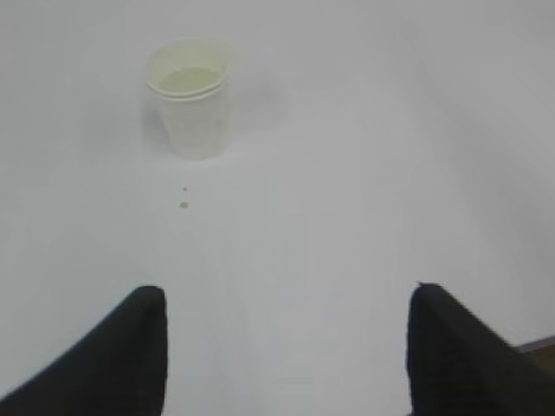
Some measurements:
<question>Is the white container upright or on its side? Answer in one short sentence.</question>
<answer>The white container is standing upright.</answer>
<question>What's the z-distance of the spot at pixel (x=176, y=177) from the camera?</question>
<answer>51.1 cm, roughly.</answer>
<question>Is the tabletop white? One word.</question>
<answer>Yes</answer>
<question>Find the depth of the spot at pixel (x=71, y=115).</question>
<answer>Maybe 56.6 cm.</answer>
<question>I need the depth offset of the spot at pixel (x=486, y=85) relative to the paper cup at (x=191, y=97), please.</question>
<answer>Around 11.0 cm deeper.</answer>
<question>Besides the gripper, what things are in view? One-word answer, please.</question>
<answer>Cup, table</answer>
